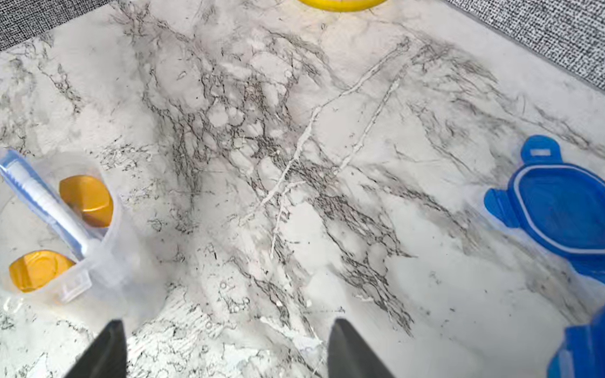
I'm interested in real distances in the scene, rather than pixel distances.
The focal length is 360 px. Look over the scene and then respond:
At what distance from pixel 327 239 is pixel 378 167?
0.299 ft

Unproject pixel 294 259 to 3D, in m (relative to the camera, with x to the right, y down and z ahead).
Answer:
(-0.011, 0.055, 0.332)

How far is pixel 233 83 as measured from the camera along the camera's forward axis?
1.406 ft

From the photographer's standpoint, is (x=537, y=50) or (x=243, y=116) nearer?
(x=243, y=116)

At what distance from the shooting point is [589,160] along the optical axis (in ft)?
1.31

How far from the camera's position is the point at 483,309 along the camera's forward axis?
12.91 inches

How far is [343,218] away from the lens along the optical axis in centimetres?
35.4

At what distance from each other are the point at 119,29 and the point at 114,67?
0.08 meters

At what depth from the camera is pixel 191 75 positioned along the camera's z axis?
432 mm

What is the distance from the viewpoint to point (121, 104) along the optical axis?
0.40 meters

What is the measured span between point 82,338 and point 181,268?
9.4cm

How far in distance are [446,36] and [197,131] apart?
1.081 feet

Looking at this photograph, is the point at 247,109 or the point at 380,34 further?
the point at 380,34

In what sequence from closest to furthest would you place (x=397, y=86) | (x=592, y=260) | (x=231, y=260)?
(x=231, y=260)
(x=592, y=260)
(x=397, y=86)

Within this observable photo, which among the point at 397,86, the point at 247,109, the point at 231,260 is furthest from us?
the point at 397,86

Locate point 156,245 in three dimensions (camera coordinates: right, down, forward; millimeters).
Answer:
(-138, 49, 326)

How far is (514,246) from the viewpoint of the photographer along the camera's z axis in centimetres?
35.5

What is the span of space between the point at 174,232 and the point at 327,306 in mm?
147

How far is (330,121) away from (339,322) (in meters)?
0.32

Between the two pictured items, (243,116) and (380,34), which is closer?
(243,116)

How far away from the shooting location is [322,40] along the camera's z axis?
46.9 cm

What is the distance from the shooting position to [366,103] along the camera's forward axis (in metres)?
0.42

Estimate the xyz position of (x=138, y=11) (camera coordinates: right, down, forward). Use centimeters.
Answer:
(-24.9, -25.2, 48.8)
